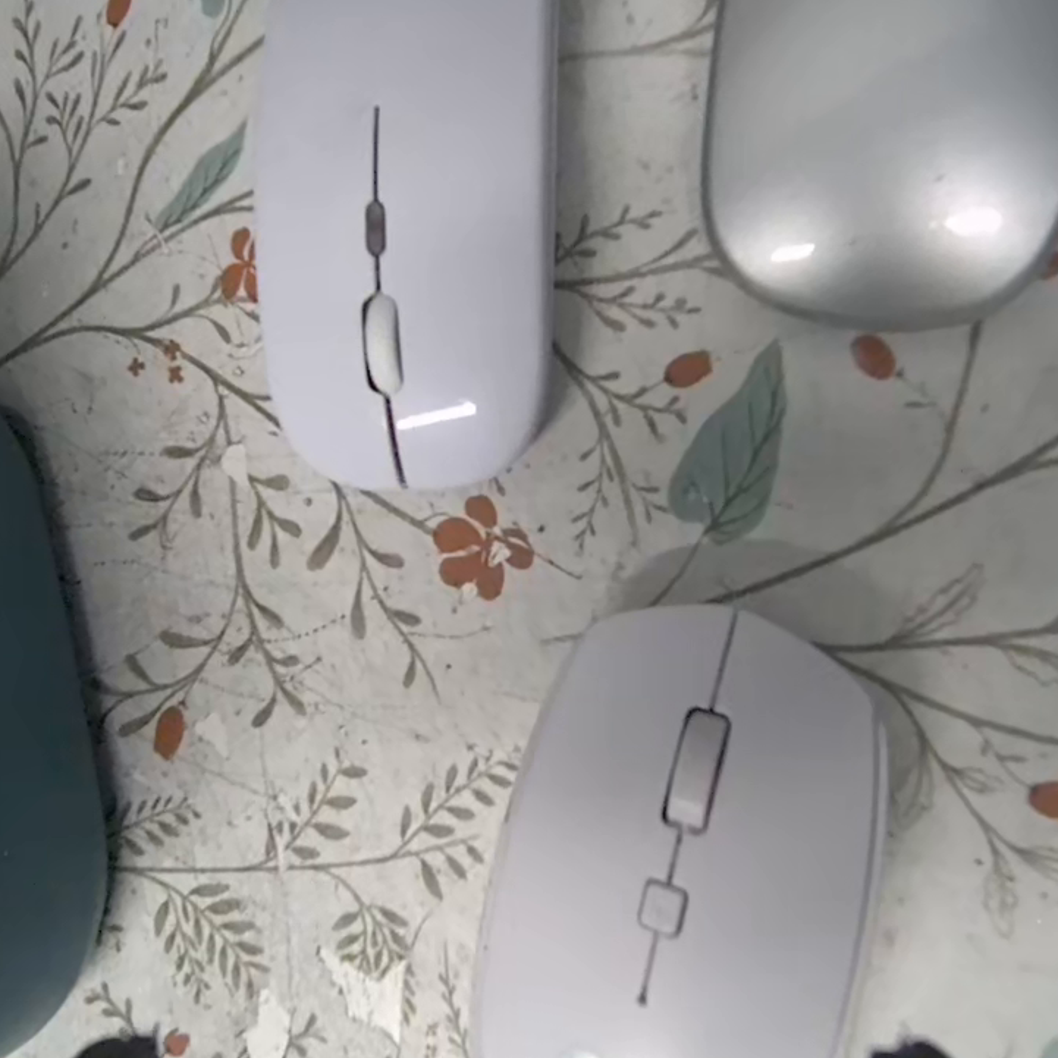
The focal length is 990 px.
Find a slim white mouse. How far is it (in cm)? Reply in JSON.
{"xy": [696, 821], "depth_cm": 15.0}
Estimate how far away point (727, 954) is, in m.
0.14
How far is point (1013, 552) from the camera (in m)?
0.16
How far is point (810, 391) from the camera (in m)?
0.17
